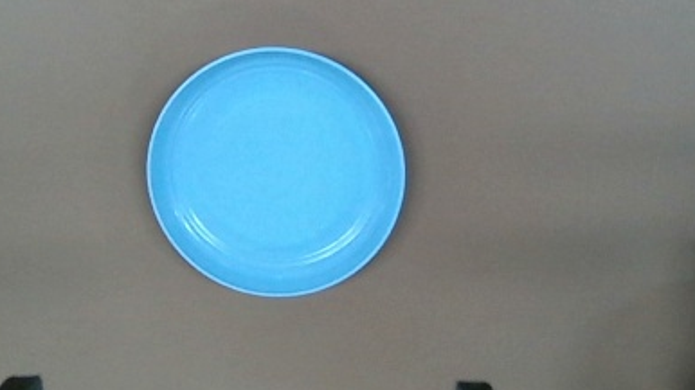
The blue plate near (274, 150) is roughly 20 centimetres across.
The distance from the camera to the blue plate near (274, 150) comes out to 55 centimetres.
